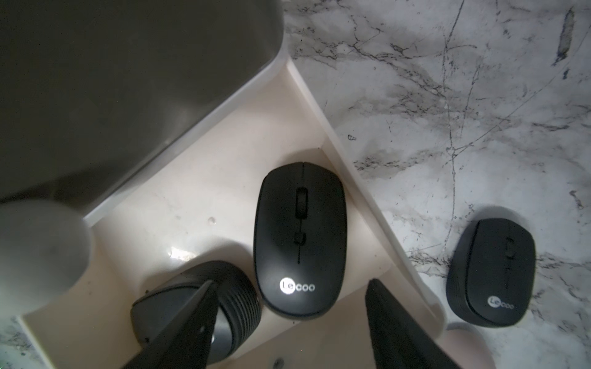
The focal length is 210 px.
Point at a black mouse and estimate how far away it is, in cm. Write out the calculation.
Pixel: (300, 226)
Edges: (254, 238), (346, 243)
Span in pixels = sqrt((346 - 254)^2 + (243 - 238)^2) = 92 px
Physical span: about 5.6 cm
Depth = focal length * physical span / span in pixels = 210 * 5.6 / 92 = 12.8 cm
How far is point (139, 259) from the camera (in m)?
0.158
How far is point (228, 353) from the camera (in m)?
0.131
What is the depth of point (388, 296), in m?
0.080
